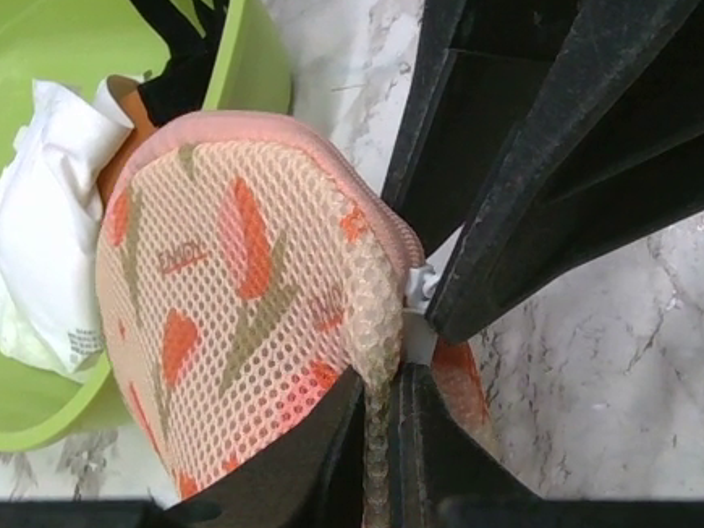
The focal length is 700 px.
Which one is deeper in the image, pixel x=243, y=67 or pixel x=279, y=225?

pixel x=243, y=67

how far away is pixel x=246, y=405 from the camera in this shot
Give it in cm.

16.8 cm

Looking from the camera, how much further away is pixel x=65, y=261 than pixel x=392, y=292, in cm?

19.8 cm

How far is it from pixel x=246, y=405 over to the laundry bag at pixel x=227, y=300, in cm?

2.6 cm

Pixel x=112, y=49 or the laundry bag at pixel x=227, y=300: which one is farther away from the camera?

pixel x=112, y=49

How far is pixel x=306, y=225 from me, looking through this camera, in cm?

15.5 cm

